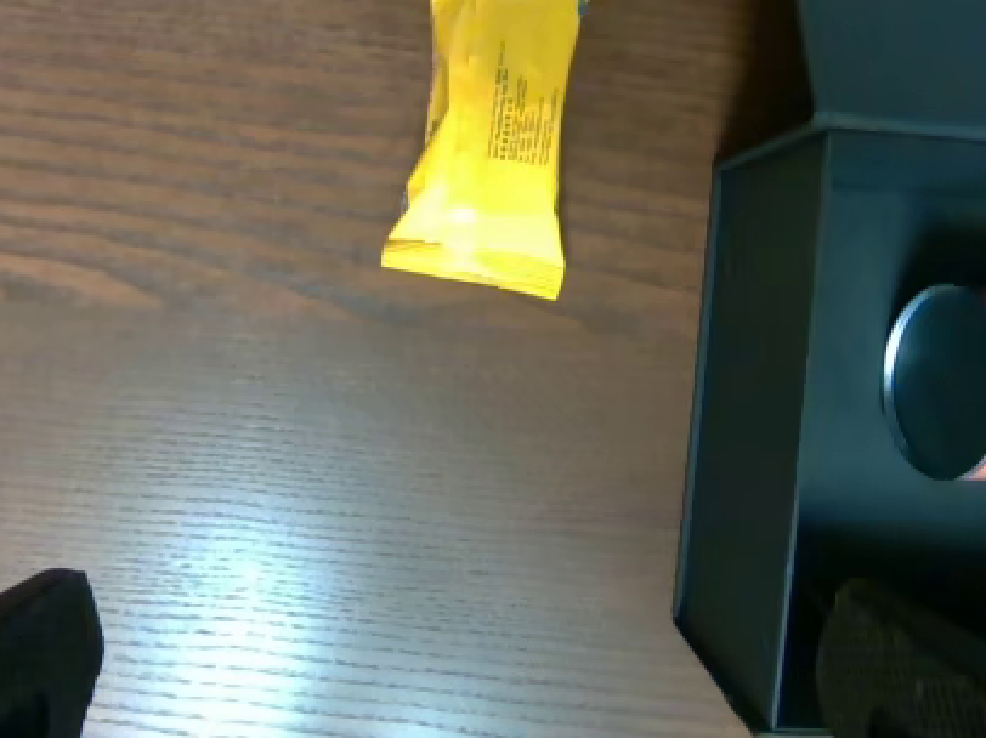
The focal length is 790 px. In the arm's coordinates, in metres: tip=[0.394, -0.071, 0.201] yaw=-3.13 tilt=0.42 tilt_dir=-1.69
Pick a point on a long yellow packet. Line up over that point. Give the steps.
Long yellow packet: at (474, 234)
Going straight down, the gripper lands at: (421, 402)
Gap right in the picture ~ 0.018 m
Gap up in the picture ~ 0.063 m
Picture right, in the arm's axes = (cos(yaw), sin(yaw)) = (cos(-3.13), sin(-3.13)) = (-1.000, -0.012)
Picture up, in the arm's axes = (-sin(yaw), cos(yaw)) = (0.012, -1.000)
Move = gap right * picture right + gap up * picture up = 0.018 * (-1.000, -0.012) + 0.063 * (0.012, -1.000) = (-0.017, -0.063) m
New position = tip + move = (0.394, -0.071) + (-0.017, -0.063) = (0.377, -0.134) m
Length of the move = sqrt((-0.017)**2 + (-0.063)**2) = 0.065 m
Lined up before moving (within 0.02 m)? 0.065 >= 0.02, so no
